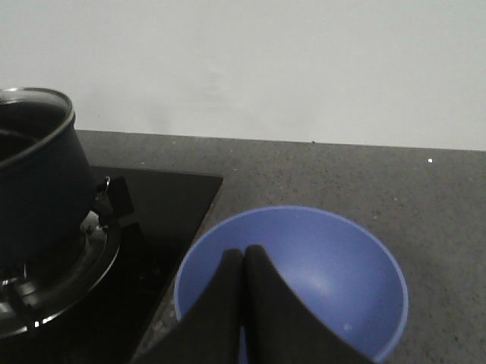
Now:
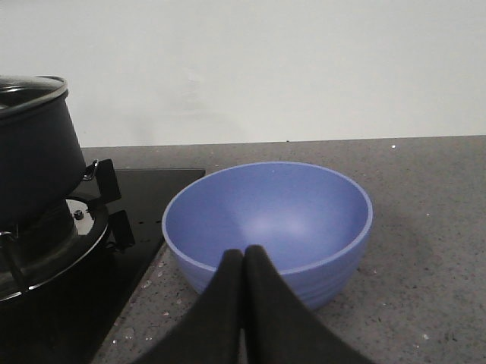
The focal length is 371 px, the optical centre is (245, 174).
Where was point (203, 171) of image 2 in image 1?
[220, 178]
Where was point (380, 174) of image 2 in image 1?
[413, 200]
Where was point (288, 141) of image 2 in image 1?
[313, 142]
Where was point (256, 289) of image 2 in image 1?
on the gripper
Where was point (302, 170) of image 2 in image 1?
[330, 218]
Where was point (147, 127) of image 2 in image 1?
[164, 116]
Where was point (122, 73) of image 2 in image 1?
[138, 58]
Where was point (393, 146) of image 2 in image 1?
[430, 161]
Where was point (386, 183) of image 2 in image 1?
[418, 213]
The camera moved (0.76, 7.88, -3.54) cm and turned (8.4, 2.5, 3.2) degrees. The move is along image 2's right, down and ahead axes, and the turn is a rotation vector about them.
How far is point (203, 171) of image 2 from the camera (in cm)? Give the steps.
In image 1: (220, 178)
Lens distortion: small
With the camera's turn undone = (220, 178) rotated by (-8.4, -2.5, -3.2) degrees = (205, 235)
Disparity in y = 235 - 171 = 64 px
Pixels from centre = 235 - 174 = 61 px
Depth = (focal length * move down - pixels from centre * move ahead) / disparity = (371 * 7.88 - 61 * (-3.54)) / 64 = (2923.48 - (-215.94)) / 64 = 3139.42 / 64 = 49.1 cm
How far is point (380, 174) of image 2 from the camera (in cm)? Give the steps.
In image 1: (413, 200)
Lens distortion: small
With the camera's turn undone = (413, 200) rotated by (-8.4, -2.5, -3.2) degrees = (400, 245)
Disparity in y = 245 - 174 = 71 px
Pixels from centre = 245 - 174 = 71 px
Depth = (focal length * move down - pixels from centre * move ahead) / disparity = (371 * 7.88 - 71 * (-3.54)) / 71 = (2923.48 - (-251.34)) / 71 = 3174.82 / 71 = 44.7 cm
